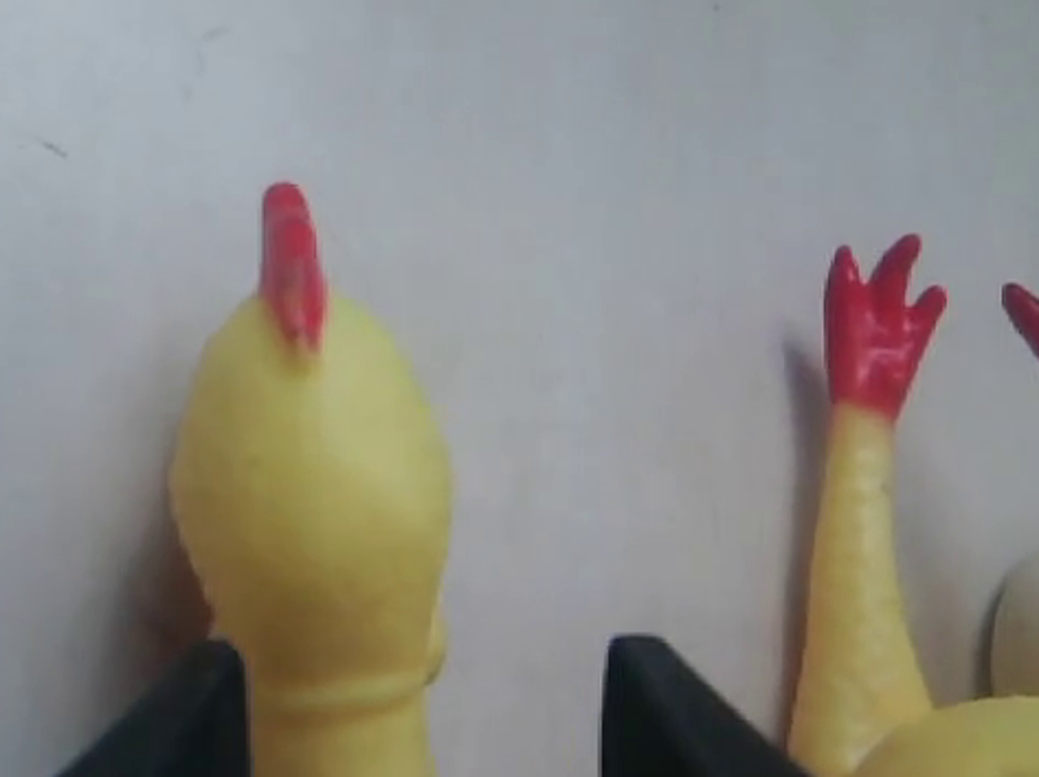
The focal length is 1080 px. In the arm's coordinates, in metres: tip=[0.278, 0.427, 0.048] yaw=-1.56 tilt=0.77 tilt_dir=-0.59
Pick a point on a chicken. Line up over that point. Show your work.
Chicken: pixel (313, 494)
Spot straight below the gripper: (349, 713)
Error right in the image ≈ -0.010 m
Error up in the image ≈ 0.026 m
Image right, in the arm's axes = (cos(yaw), sin(yaw)) = (cos(-1.56), sin(-1.56)) = (0.011, -1.000)
Image up, in the arm's axes = (-sin(yaw), cos(yaw)) = (1.000, 0.011)
Move = error right × image right + error up × image up = -0.010 × (0.011, -1.000) + 0.026 × (1.000, 0.011) = (0.026, 0.010) m
New position = tip + move = (0.278, 0.427) + (0.026, 0.010) = (0.304, 0.437) m
Length of the move = √(0.026² + 0.010²) = 0.028 m
Lined up already (within 0.02 m)? 0.028 ≥ 0.02, so no
